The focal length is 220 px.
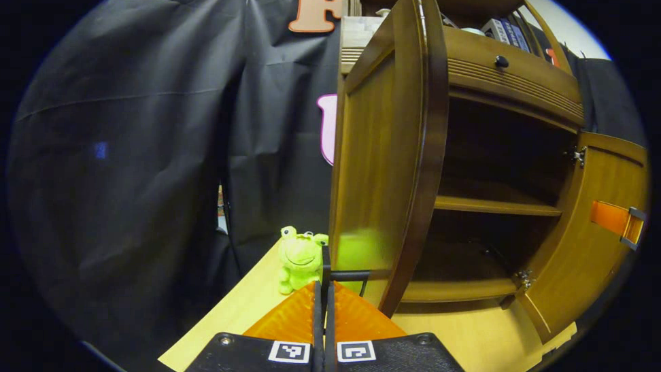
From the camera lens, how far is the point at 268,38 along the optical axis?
24.26 inches

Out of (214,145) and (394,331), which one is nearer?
(394,331)

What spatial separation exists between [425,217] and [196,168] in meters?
0.57

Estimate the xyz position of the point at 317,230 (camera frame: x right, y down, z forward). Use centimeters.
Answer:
(-5.2, 20.0, 84.9)

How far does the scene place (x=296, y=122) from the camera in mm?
737

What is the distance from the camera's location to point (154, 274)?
38.1cm

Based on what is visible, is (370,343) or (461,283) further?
(461,283)

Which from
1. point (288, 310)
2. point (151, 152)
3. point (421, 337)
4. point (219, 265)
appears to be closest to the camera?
point (421, 337)

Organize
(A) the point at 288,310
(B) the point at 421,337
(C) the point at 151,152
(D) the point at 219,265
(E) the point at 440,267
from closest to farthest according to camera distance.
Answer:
(B) the point at 421,337, (A) the point at 288,310, (C) the point at 151,152, (E) the point at 440,267, (D) the point at 219,265

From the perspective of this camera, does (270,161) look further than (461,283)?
Yes

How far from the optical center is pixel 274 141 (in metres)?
0.70

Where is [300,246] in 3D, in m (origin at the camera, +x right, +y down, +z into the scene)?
(-0.073, 0.167, 0.506)

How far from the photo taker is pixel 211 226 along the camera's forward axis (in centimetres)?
63.5

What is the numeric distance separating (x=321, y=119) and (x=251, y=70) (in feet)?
1.06

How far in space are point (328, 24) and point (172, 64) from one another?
65.0 centimetres

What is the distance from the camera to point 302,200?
2.659 feet

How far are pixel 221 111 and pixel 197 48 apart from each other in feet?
0.78

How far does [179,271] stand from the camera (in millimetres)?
473

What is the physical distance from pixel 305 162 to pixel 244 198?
26.2 cm

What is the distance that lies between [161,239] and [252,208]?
348 millimetres

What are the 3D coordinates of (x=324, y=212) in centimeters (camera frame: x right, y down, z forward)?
(-2.5, 11.7, 83.7)

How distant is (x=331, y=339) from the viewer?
73mm

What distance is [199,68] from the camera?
42.5cm
